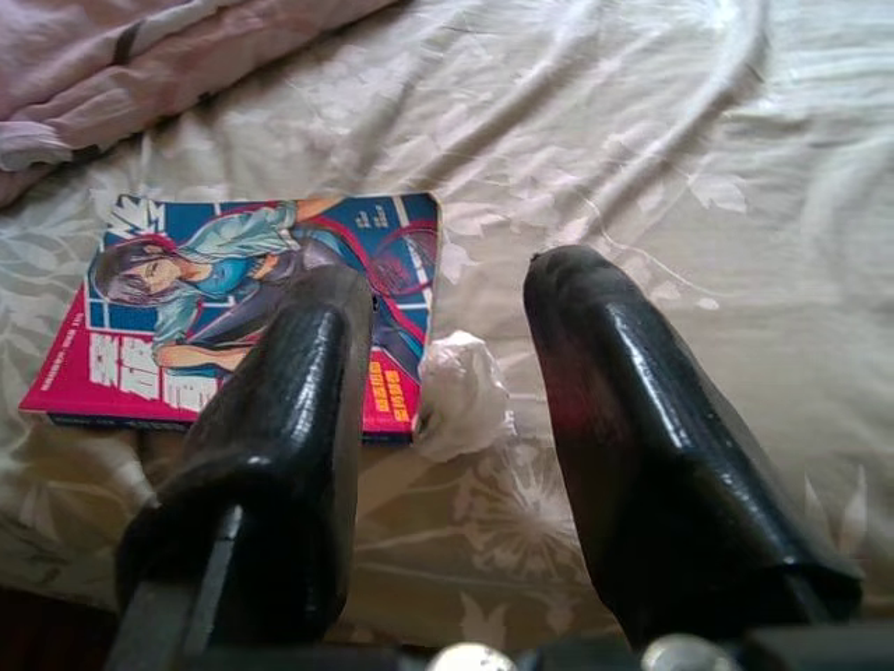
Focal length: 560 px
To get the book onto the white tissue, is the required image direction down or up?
Down
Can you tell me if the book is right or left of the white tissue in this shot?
Left
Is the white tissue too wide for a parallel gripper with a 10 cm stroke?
No
